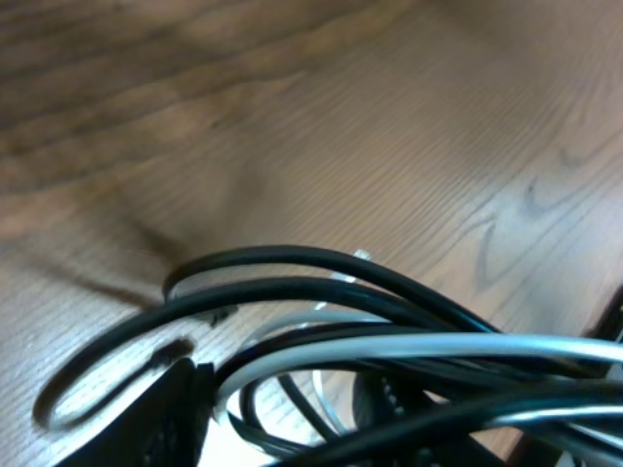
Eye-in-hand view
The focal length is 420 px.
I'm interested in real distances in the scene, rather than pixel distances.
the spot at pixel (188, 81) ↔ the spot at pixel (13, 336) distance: 14.5 centimetres
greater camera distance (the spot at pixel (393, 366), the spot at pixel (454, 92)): the spot at pixel (454, 92)
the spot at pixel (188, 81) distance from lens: 21.3 centimetres
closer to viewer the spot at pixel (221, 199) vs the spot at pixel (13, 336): the spot at pixel (13, 336)
